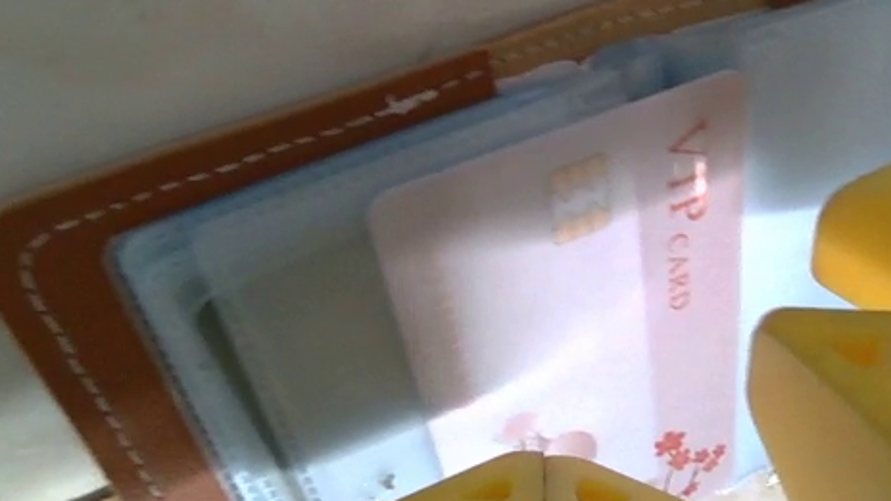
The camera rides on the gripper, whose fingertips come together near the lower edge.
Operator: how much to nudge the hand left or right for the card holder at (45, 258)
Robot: It's 5.0 cm left.
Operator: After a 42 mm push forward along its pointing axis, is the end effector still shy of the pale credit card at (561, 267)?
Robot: No
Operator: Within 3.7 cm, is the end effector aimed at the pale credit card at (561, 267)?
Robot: Yes
